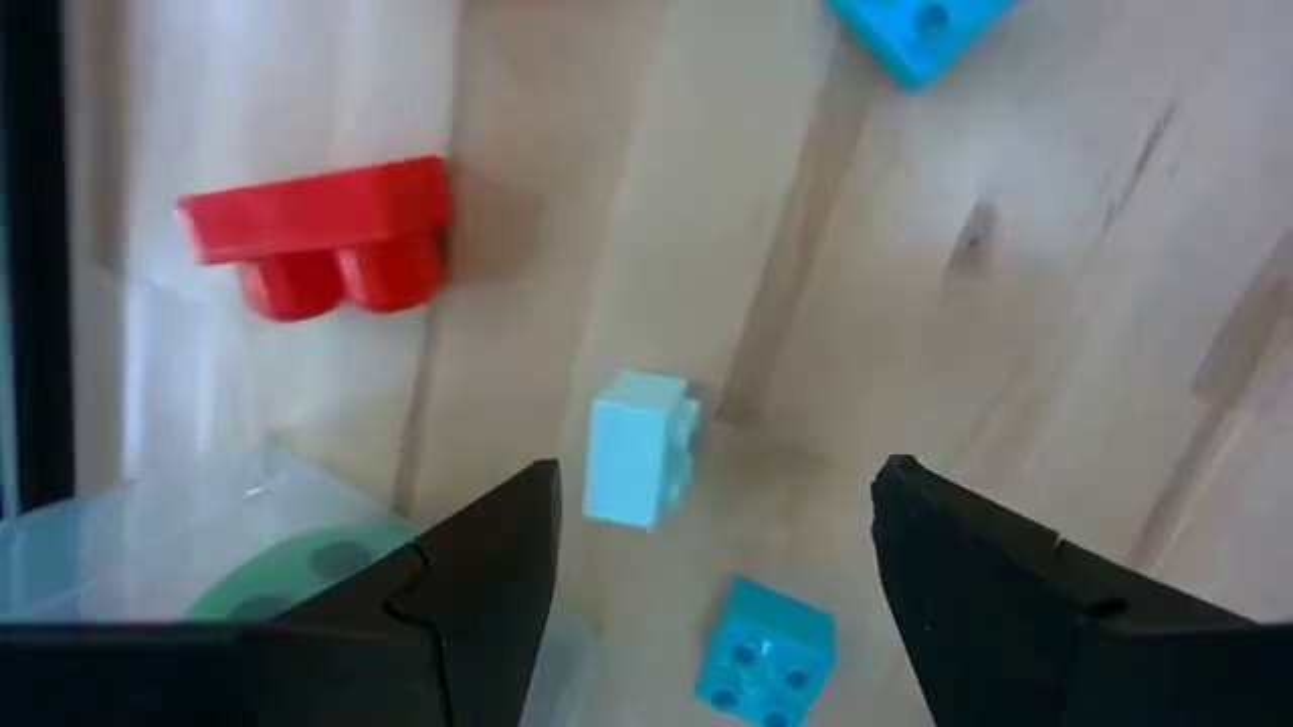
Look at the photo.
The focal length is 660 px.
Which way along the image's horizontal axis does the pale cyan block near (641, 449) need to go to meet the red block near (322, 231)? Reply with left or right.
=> Left
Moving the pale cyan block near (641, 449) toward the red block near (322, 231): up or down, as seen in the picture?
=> Up
